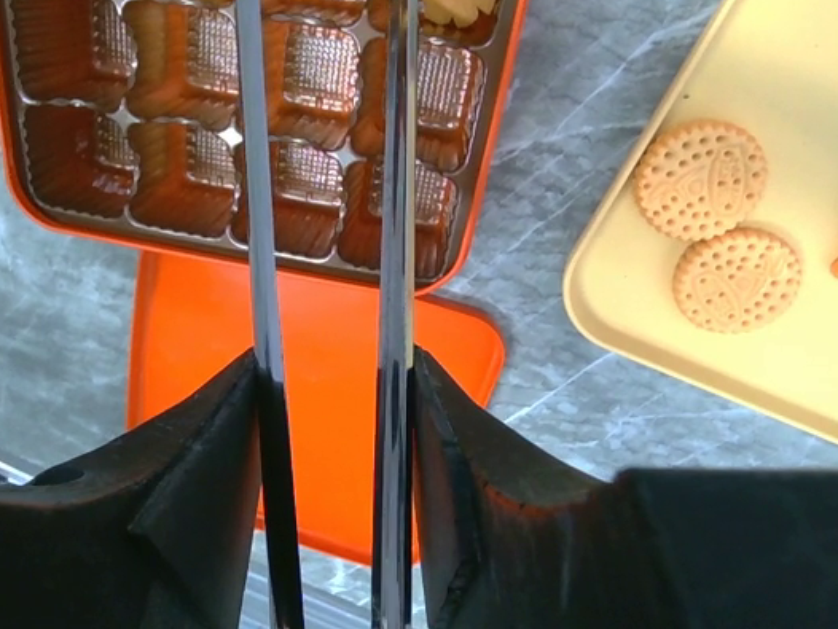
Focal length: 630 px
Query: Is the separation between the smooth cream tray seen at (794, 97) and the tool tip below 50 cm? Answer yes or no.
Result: Yes.
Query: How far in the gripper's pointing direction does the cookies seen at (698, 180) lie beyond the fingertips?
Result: 4.2 in.
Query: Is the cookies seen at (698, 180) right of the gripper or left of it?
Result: Right, I think.
